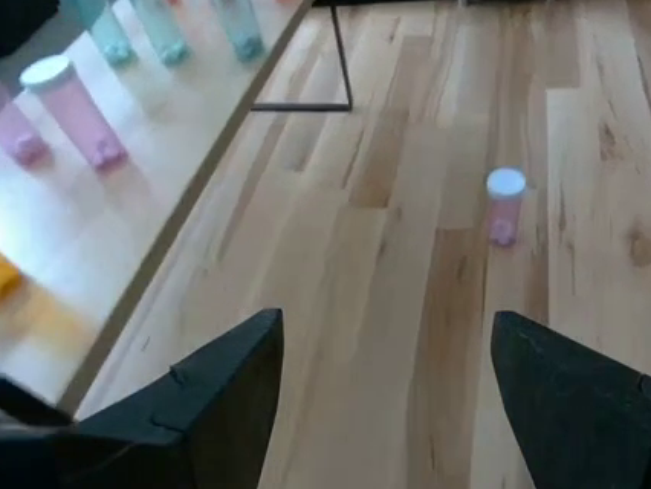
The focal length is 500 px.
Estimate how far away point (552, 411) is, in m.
0.08
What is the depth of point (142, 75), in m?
0.36
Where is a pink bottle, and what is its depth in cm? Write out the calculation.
Pixel: (51, 78)
Edges: (60, 126), (91, 99)
Apparent size = sqrt((91 - 60)**2 + (126 - 99)**2) = 41 px
True size ~ 2.3 cm
Depth = focal length * true size / apparent size = 500 * 2.3 / 41 = 28.0 cm
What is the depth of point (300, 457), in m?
0.32
